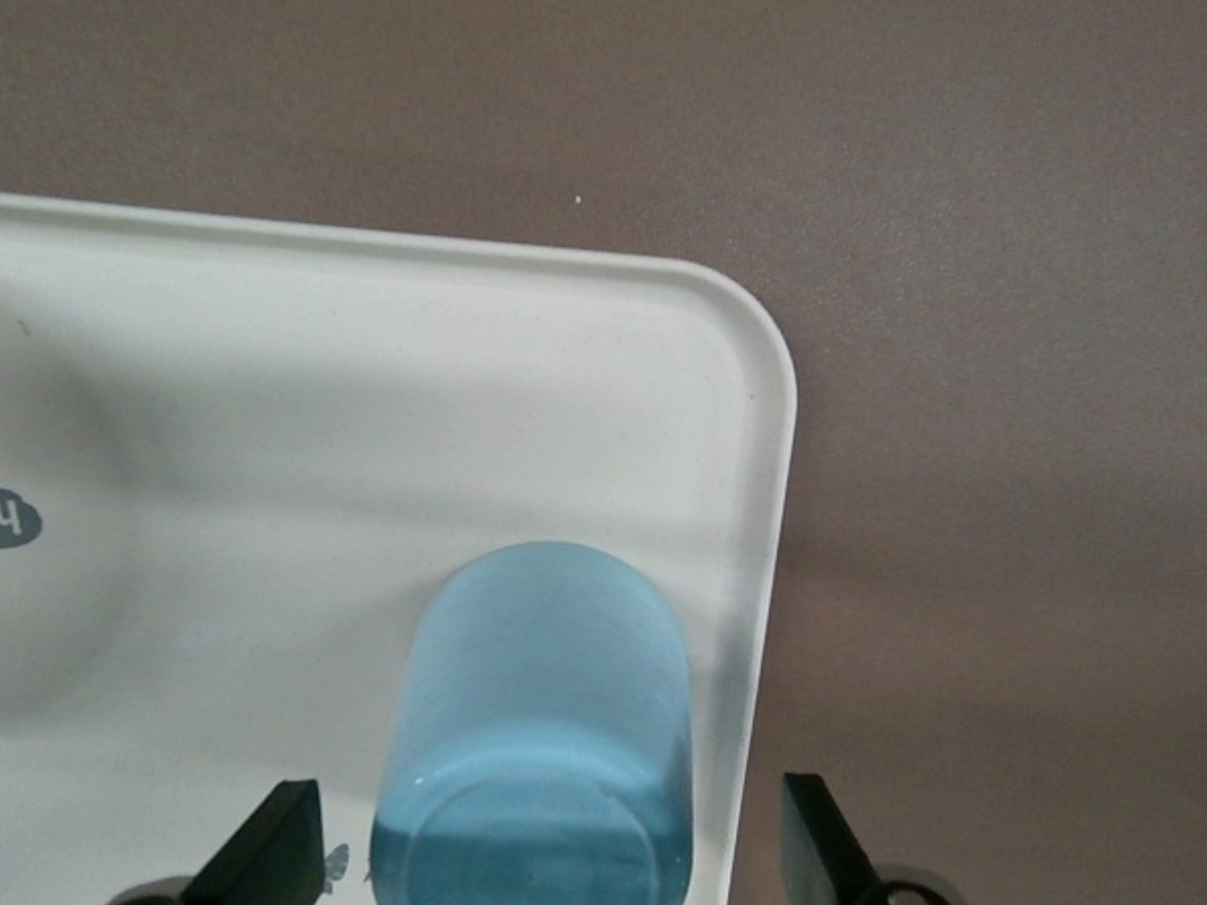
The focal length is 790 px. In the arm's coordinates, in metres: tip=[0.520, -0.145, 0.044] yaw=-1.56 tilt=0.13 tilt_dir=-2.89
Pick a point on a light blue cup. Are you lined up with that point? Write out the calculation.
Light blue cup: at (540, 780)
Going straight down, the gripper lands at: (555, 793)
Offset right in the image ≈ -0.001 m
Offset up in the image ≈ 0.027 m
Image right, in the arm's axes = (cos(yaw), sin(yaw)) = (cos(-1.56), sin(-1.56)) = (0.011, -1.000)
Image up, in the arm's axes = (-sin(yaw), cos(yaw)) = (1.000, 0.011)
Move = offset right × image right + offset up × image up = -0.001 × (0.011, -1.000) + 0.027 × (1.000, 0.011) = (0.027, 0.001) m
Goal = tip + move = (0.520, -0.145) + (0.027, 0.001) = (0.547, -0.144) m
Length of the move = √(0.027² + 0.001²) = 0.027 m
Lined up (within 0.02 m)? 0.027 ≥ 0.02, so no
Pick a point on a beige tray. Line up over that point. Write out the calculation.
Beige tray: at (358, 406)
Going straight down, the gripper lands at: (555, 793)
Offset right in the image ≈ -0.048 m
Offset up in the image ≈ 0.077 m
Image right, in the arm's axes = (cos(yaw), sin(yaw)) = (cos(-1.56), sin(-1.56)) = (0.011, -1.000)
Image up, in the arm's axes = (-sin(yaw), cos(yaw)) = (1.000, 0.011)
Move = offset right × image right + offset up × image up = -0.048 × (0.011, -1.000) + 0.077 × (1.000, 0.011) = (0.076, 0.049) m
Goal = tip + move = (0.520, -0.145) + (0.076, 0.049) = (0.596, -0.096) m
Length of the move = √(0.076² + 0.049²) = 0.090 m
Already lined up (within 0.02 m)? 0.090 ≥ 0.02, so no
